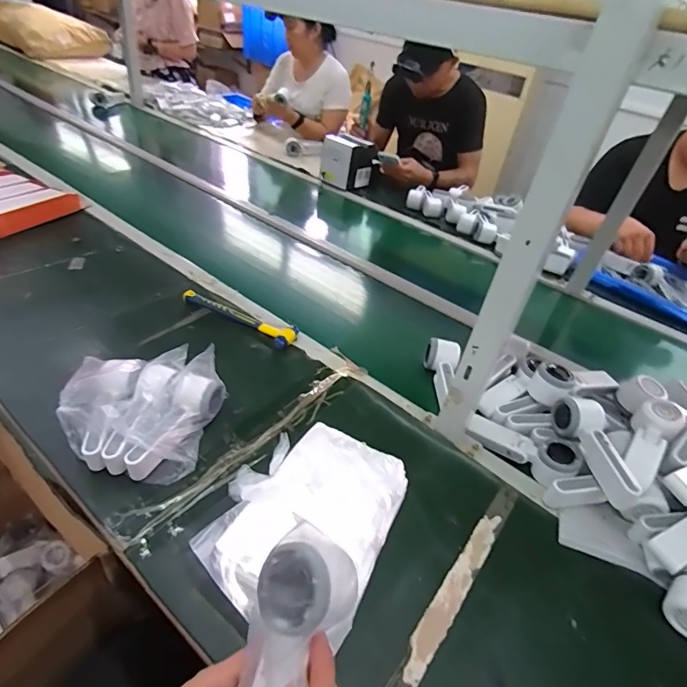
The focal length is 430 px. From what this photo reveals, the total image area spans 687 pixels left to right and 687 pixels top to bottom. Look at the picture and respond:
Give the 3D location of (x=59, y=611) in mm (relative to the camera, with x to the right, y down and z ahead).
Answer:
(-359, 339, 546)

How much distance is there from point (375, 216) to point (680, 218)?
38.62 inches

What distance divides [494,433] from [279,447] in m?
0.339

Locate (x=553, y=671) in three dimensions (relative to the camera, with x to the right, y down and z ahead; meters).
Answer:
(0.223, 0.348, 0.458)

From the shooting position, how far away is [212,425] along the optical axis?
636 millimetres

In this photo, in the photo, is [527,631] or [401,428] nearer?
[527,631]

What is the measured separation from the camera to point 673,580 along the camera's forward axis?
0.523m

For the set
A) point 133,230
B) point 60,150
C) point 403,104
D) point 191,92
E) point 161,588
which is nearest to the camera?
point 161,588

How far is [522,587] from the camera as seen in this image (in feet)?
1.692

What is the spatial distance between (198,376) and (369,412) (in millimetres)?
257

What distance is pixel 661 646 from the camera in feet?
1.556

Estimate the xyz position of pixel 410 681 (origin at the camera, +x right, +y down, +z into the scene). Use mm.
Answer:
(66, 336, 429)

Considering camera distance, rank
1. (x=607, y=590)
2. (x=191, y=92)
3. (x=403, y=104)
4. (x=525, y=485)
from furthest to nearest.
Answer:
(x=191, y=92) > (x=403, y=104) > (x=525, y=485) > (x=607, y=590)

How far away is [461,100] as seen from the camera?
1602 millimetres

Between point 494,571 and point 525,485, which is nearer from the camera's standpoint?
point 494,571

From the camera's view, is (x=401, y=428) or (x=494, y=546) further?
(x=401, y=428)

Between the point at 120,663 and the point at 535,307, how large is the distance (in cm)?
116.4

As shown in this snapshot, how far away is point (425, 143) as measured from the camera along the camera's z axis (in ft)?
5.644

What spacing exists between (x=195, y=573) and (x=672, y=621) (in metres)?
0.541

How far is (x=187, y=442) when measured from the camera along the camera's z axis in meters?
0.598

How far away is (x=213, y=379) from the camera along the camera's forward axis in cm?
63.1

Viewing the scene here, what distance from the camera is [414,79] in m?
1.361

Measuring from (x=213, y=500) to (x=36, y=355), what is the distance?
0.410 meters
